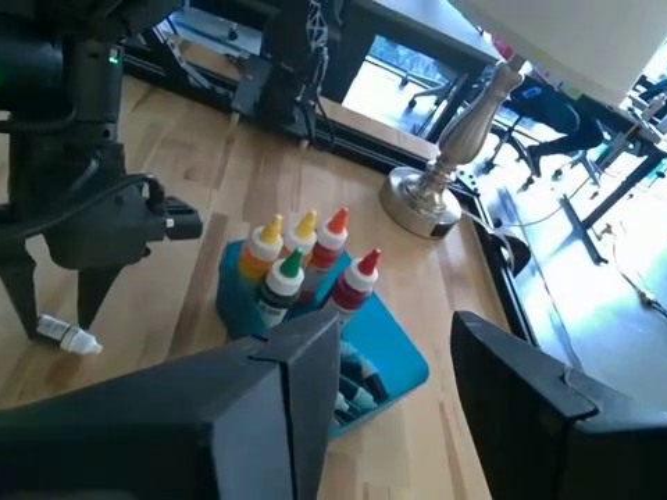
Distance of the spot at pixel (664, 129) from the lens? ~2573mm.
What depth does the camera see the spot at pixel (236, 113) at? ~648mm.
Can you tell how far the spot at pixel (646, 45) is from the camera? ~424mm.
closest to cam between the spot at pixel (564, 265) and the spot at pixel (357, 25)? The spot at pixel (357, 25).
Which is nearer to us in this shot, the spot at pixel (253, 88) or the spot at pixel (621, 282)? The spot at pixel (253, 88).
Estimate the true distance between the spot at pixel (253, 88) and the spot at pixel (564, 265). ~2459mm.
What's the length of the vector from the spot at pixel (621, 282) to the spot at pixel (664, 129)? ~965mm.
